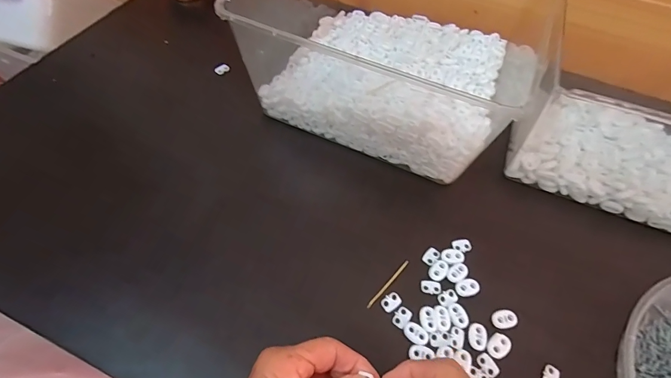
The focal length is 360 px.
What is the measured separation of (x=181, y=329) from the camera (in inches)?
12.76

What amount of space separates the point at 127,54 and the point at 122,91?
3.27 inches

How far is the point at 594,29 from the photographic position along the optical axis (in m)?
0.530

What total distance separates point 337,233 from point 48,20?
66.2 cm

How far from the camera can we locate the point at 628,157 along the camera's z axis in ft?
1.376

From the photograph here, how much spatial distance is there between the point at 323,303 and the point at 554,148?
313 millimetres

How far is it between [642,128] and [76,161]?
2.204 ft

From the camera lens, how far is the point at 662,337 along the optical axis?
330mm

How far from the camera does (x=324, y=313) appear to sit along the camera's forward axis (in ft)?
1.106

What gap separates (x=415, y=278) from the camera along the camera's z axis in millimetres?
355

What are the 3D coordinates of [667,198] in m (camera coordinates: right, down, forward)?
(0.349, 0.010, 0.383)

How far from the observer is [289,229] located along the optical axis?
0.379 m

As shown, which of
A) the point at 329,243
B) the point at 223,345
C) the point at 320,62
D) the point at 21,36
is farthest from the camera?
the point at 21,36

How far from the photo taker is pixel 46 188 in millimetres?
346

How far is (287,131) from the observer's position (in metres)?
0.456

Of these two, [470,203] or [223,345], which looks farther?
[470,203]

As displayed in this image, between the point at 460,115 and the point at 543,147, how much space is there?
0.122 meters

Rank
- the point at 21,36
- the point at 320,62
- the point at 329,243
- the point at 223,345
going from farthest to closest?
1. the point at 21,36
2. the point at 320,62
3. the point at 329,243
4. the point at 223,345

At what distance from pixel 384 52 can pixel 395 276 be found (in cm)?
29.2

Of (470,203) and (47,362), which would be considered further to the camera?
(47,362)

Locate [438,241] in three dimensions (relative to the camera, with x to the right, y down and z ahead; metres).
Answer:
(0.107, 0.054, 0.377)

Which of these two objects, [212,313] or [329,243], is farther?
[329,243]

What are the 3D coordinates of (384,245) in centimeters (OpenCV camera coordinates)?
(5.1, 5.8, 37.3)
